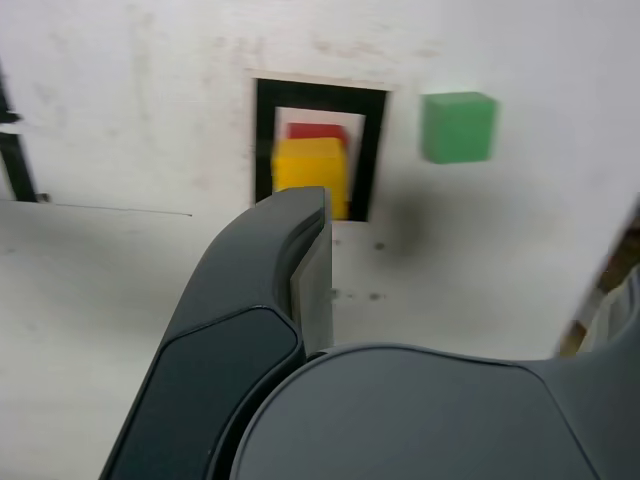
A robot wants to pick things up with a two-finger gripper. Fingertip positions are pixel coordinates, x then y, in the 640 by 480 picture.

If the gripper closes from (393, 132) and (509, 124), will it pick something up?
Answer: Yes

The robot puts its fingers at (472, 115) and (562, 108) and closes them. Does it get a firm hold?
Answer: No

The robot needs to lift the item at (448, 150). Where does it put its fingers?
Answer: [[408, 129], [496, 120]]

